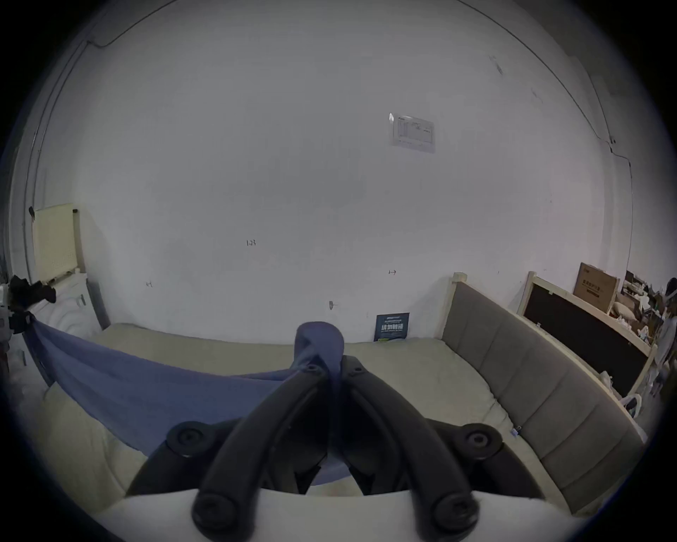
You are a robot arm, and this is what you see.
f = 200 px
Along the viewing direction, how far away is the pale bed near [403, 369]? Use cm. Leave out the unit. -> 71.5
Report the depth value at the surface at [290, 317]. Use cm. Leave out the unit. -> 87.4
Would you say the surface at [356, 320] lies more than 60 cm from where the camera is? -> Yes
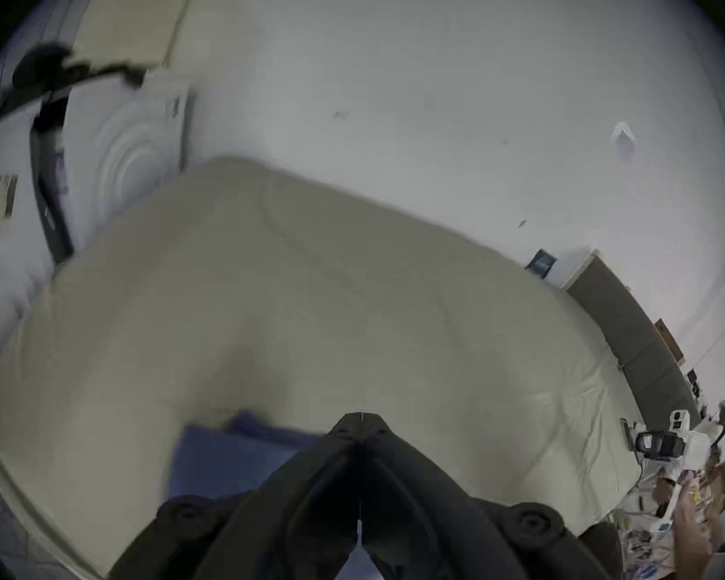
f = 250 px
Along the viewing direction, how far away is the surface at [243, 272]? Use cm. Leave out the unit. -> 41.2
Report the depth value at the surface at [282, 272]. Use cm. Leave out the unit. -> 44.6
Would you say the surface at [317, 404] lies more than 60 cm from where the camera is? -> No
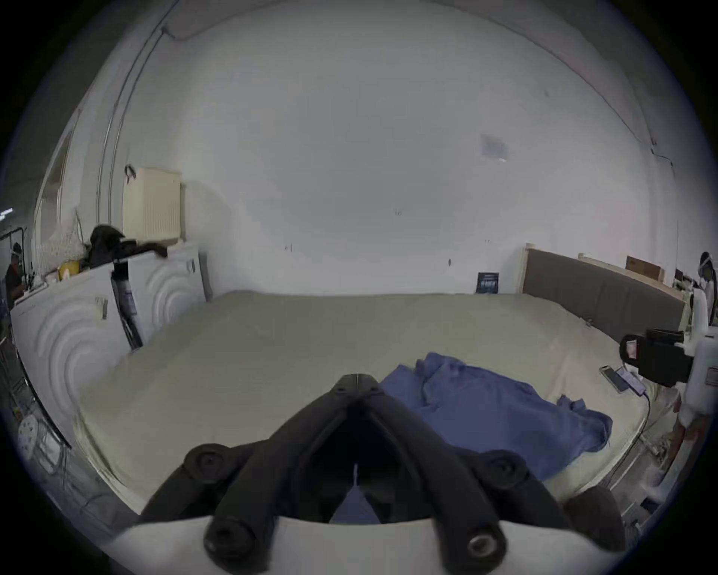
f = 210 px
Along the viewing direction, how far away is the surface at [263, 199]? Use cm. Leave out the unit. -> 111.3
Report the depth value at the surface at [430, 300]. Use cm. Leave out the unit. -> 106.7
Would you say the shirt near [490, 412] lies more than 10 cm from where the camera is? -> Yes
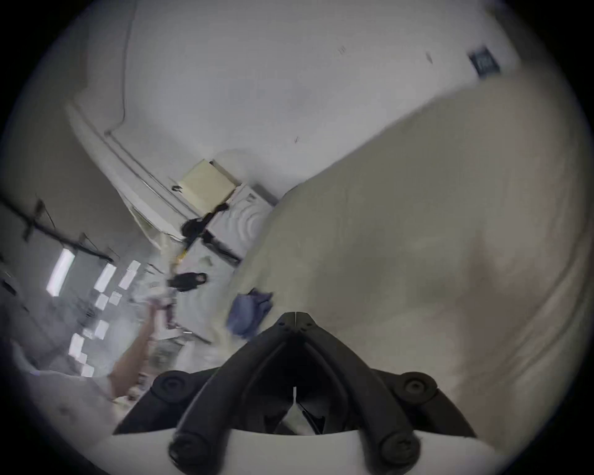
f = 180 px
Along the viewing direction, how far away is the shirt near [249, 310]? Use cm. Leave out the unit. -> 51.5
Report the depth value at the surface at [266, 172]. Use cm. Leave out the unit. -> 144.1
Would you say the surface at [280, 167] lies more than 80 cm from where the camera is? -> Yes
